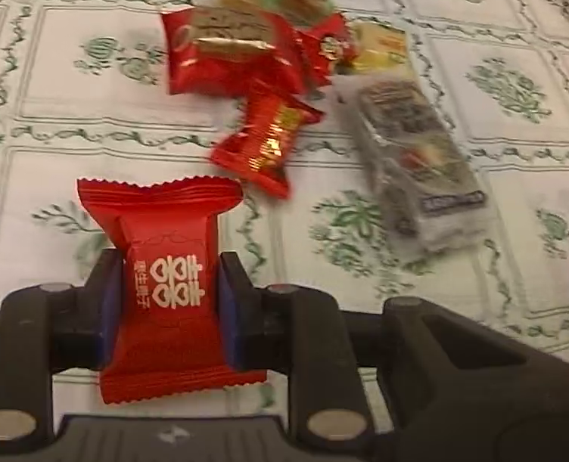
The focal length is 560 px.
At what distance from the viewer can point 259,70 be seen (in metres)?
0.221

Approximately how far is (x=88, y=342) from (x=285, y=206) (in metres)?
0.131

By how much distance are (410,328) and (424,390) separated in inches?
0.63

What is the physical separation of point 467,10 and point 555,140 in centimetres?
10.1

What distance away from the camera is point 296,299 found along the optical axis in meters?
0.104

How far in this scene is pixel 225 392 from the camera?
6.69 inches

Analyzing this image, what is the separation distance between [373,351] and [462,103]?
7.93 inches

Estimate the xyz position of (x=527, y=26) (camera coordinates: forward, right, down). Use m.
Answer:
(0.325, 0.162, -0.121)

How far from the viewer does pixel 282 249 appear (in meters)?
0.207

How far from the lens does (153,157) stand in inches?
8.39

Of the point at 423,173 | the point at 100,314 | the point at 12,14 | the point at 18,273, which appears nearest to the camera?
the point at 100,314

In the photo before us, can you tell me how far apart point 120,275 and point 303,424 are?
77 millimetres

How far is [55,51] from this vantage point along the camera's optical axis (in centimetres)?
22.7

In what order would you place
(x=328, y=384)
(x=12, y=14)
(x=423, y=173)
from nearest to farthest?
(x=328, y=384) < (x=423, y=173) < (x=12, y=14)

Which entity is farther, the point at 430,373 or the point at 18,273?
the point at 18,273

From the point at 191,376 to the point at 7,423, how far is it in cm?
8.4

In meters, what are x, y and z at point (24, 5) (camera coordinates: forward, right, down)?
(0.238, -0.125, -0.108)

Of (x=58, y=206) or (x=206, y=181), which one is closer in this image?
(x=206, y=181)

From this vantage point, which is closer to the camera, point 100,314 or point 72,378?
point 100,314

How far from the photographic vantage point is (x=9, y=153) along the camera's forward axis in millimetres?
197

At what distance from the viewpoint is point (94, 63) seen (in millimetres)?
229

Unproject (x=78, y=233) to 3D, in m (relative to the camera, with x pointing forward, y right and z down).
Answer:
(0.189, -0.071, 0.002)

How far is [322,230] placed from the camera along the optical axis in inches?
8.48
